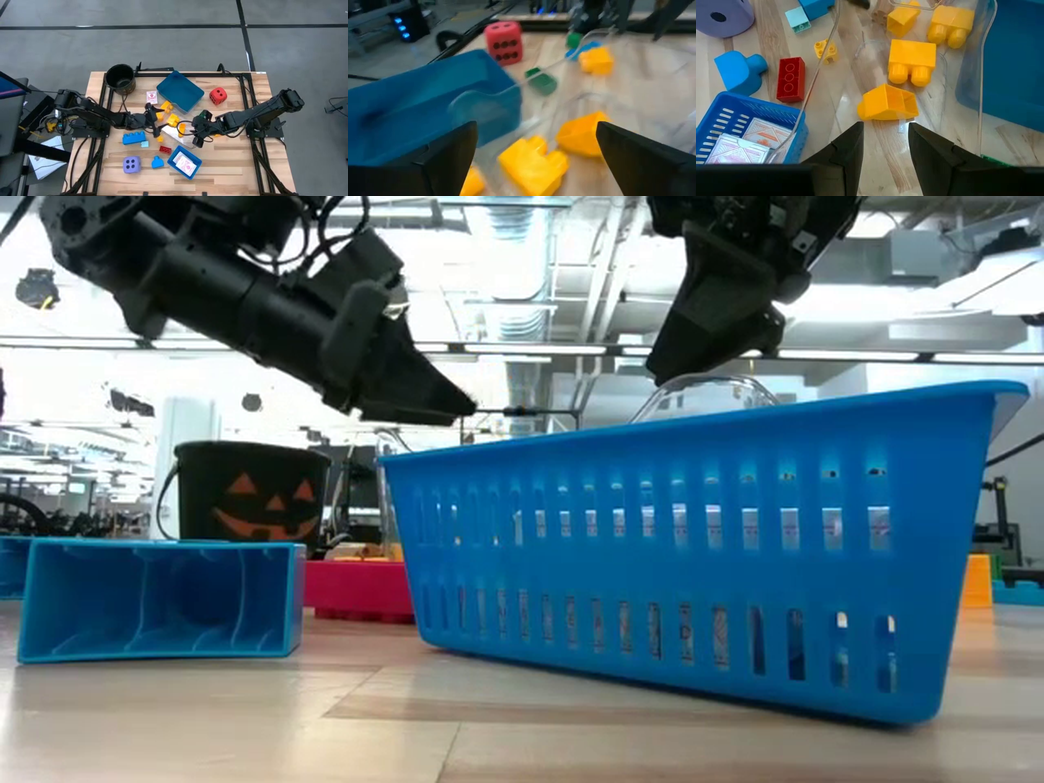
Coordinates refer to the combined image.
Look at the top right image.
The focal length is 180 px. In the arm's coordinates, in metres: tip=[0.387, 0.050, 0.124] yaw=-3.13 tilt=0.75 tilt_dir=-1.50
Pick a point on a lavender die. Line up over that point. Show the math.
Lavender die: at (723, 15)
Going straight down, the gripper lands at: (883, 152)
Error right in the picture ≈ -0.248 m
Error up in the picture ≈ 0.202 m
Picture right, in the arm's axes = (cos(yaw), sin(yaw)) = (cos(-3.13), sin(-3.13)) = (-1.000, -0.012)
Picture up, in the arm's axes = (-sin(yaw), cos(yaw)) = (0.012, -1.000)
Move = error right × picture right + error up × picture up = -0.248 × (-1.000, -0.012) + 0.202 × (0.012, -1.000) = (0.250, -0.199) m
Target = tip + move = (0.387, 0.050) + (0.250, -0.199) = (0.637, -0.149) m
Distance to move = √(0.250² + (-0.199)²) = 0.320 m
Lined up to begin with (within 0.02 m)? 0.320 ≥ 0.02, so no
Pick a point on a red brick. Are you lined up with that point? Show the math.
Red brick: at (792, 79)
Going straight down, the gripper lands at: (883, 152)
Error right in the picture ≈ -0.130 m
Error up in the picture ≈ 0.099 m
Picture right, in the arm's axes = (cos(yaw), sin(yaw)) = (cos(-3.13), sin(-3.13)) = (-1.000, -0.012)
Picture up, in the arm's axes = (-sin(yaw), cos(yaw)) = (0.012, -1.000)
Move = error right × picture right + error up × picture up = -0.130 × (-1.000, -0.012) + 0.099 × (0.012, -1.000) = (0.131, -0.097) m
Target = tip + move = (0.387, 0.050) + (0.131, -0.097) = (0.518, -0.047) m
Distance to move = √(0.131² + (-0.097)²) = 0.163 m
Lined up (within 0.02 m)? 0.163 ≥ 0.02, so no
